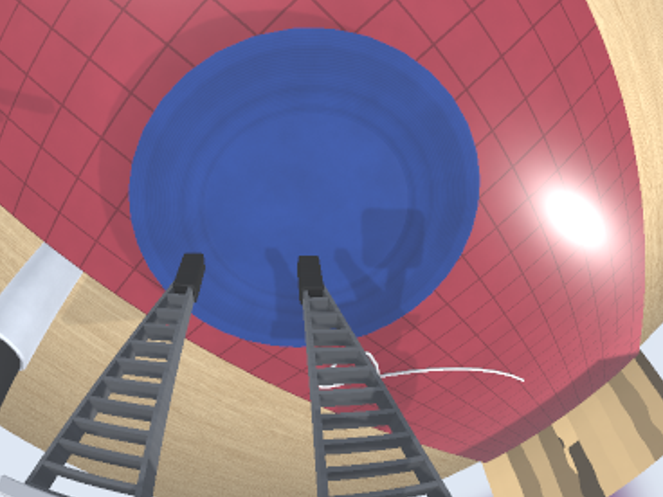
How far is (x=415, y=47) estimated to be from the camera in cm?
20.3

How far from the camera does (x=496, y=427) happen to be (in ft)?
1.981

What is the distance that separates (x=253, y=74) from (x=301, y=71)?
30 mm

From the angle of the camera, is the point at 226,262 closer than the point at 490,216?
Yes

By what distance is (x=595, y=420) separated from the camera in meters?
0.629

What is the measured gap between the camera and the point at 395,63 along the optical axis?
19.3 centimetres

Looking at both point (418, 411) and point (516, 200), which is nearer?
point (516, 200)

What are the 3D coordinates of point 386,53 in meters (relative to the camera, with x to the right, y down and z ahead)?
(0.037, -0.119, 0.187)

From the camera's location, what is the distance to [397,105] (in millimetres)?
214

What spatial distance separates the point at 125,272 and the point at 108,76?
170 millimetres

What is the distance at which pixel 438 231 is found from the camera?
0.904 ft

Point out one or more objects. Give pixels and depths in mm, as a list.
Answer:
- plate (305, 182): 243 mm

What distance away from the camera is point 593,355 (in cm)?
52.7

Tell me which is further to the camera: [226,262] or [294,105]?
[226,262]

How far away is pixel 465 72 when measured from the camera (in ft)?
0.711

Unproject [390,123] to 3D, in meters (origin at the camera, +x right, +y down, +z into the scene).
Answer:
(0.042, -0.085, 0.223)

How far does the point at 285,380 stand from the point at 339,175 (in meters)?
0.255

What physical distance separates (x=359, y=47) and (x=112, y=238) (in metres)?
0.240
